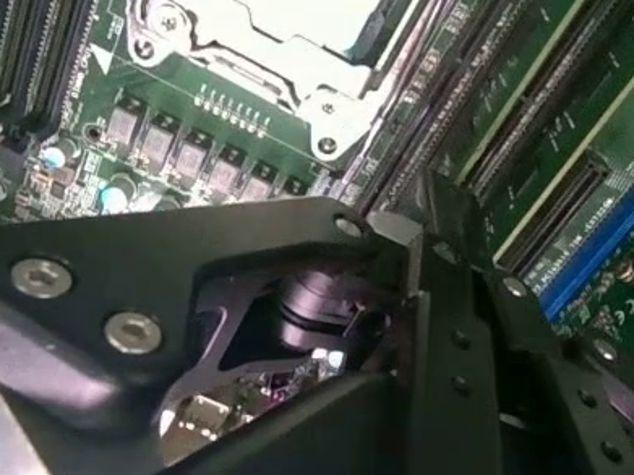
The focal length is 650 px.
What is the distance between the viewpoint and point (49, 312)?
7.3 cm

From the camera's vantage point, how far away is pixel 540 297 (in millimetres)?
203

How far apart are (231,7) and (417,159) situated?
65mm

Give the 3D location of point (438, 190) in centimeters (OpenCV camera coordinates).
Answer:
(3.0, -1.2, 15.7)

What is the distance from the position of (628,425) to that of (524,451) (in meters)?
0.031

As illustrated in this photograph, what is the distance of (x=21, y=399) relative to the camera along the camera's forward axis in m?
0.072

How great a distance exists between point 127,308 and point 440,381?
4.0cm

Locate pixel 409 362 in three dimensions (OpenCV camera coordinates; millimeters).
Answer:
(13, 17, 88)

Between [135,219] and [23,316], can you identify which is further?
[135,219]

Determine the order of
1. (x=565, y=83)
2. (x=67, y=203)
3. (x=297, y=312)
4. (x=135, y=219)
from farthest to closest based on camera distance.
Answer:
(x=67, y=203) > (x=565, y=83) > (x=297, y=312) > (x=135, y=219)

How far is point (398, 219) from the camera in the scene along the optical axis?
142 millimetres

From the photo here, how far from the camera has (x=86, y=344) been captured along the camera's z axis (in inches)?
2.81

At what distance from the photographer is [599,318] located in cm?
17.1

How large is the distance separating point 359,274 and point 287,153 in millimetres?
82

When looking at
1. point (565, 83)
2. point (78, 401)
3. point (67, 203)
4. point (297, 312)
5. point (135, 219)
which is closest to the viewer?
point (78, 401)

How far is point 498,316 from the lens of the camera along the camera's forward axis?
0.115 m

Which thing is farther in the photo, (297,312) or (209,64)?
(209,64)

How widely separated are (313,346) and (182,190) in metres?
0.103

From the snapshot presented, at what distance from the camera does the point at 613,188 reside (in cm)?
18.1

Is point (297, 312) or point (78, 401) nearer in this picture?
point (78, 401)

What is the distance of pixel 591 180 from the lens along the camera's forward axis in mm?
175

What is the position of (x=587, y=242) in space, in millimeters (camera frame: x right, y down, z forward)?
(83, 2, 190)

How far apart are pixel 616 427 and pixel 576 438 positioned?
0.036ft
